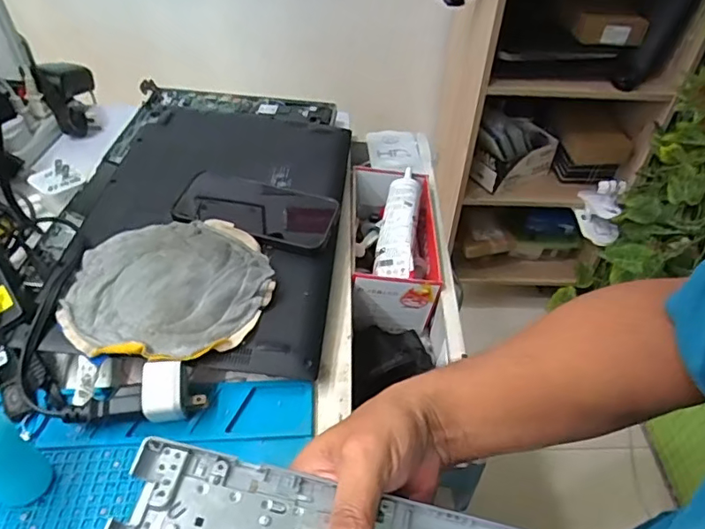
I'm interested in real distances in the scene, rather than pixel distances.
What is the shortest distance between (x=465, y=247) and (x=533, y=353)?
1059 mm

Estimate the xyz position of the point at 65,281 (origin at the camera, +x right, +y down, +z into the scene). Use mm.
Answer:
(-238, 15, 455)

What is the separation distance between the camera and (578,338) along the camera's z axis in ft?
1.164

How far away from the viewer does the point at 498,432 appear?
0.341 meters

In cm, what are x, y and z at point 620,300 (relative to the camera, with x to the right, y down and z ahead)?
(19.2, 2.6, 36.9)

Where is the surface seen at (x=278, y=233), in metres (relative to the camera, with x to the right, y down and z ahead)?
(-0.074, -0.030, 0.544)

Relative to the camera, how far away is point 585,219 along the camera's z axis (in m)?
1.196

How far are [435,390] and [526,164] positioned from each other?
3.297ft

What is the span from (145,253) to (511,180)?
945 millimetres

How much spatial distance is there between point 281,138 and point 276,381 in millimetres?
321

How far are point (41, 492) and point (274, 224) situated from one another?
0.983 feet

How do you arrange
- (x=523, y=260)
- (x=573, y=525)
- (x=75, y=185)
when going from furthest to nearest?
(x=523, y=260) > (x=573, y=525) > (x=75, y=185)

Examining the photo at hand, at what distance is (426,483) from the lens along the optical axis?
0.327m

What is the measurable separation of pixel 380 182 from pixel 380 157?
0.085 metres

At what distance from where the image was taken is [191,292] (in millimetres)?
442

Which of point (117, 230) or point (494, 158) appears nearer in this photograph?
point (117, 230)

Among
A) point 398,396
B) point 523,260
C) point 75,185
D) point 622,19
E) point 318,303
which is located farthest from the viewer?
point 523,260

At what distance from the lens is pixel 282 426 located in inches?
15.76

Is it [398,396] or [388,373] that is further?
[388,373]

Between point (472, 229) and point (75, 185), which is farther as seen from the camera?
point (472, 229)

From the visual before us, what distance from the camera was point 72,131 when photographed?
695mm

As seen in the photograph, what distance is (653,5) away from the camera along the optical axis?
957 mm

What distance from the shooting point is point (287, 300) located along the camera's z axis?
0.458m
